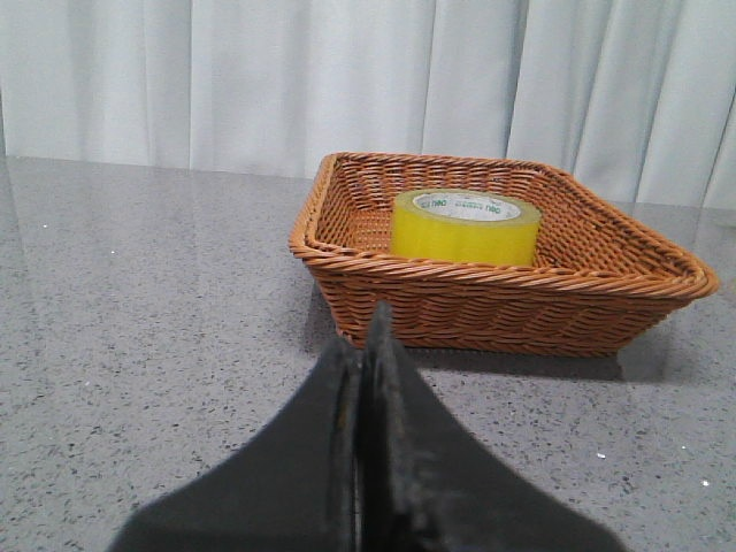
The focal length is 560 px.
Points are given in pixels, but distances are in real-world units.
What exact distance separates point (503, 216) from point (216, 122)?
18.21 inches

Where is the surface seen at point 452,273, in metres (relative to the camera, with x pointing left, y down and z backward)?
(-0.043, 0.012, -0.291)

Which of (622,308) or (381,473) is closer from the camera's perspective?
(381,473)

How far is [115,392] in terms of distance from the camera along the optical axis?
28.3cm

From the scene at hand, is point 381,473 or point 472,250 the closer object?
point 381,473

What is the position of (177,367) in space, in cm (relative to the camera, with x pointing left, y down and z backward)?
(10.4, 6.4, -30.8)

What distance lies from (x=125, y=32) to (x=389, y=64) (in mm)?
335

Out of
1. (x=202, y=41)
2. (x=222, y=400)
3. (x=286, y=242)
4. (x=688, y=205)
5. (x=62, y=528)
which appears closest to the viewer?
(x=62, y=528)

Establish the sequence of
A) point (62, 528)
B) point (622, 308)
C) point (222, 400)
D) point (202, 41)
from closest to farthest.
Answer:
point (62, 528) < point (222, 400) < point (622, 308) < point (202, 41)

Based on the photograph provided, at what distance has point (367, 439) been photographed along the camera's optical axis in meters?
0.10

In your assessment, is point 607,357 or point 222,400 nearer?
point 222,400

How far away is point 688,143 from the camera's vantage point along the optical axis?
2.508ft

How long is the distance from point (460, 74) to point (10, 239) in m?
0.54

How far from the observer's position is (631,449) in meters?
0.27

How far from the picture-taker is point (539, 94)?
29.01 inches

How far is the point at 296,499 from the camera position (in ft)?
0.20

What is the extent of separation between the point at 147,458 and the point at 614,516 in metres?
0.19

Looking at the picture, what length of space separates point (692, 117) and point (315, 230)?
0.64 m

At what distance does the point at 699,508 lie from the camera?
0.773ft

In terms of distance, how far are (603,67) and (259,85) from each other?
0.44 metres

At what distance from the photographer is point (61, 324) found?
345mm

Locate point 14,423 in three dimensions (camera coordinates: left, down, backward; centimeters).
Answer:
(16.0, 7.8, -25.6)

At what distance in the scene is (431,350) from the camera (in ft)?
1.13
